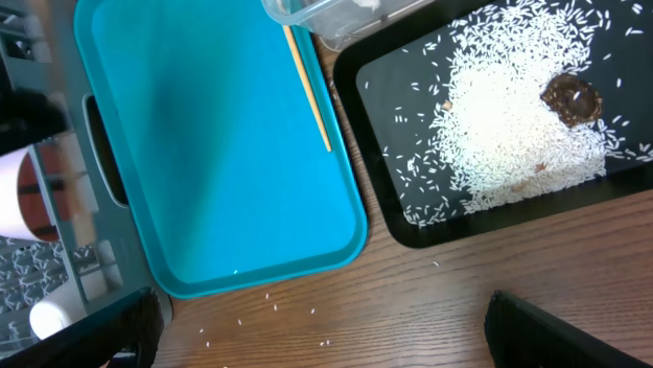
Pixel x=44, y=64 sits 38.9 centimeters from the camera.
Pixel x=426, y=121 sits 31.3 centimeters from the camera.
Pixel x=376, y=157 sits 32.9 centimeters from the camera.
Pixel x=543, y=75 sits 27.5 centimeters from the camera.
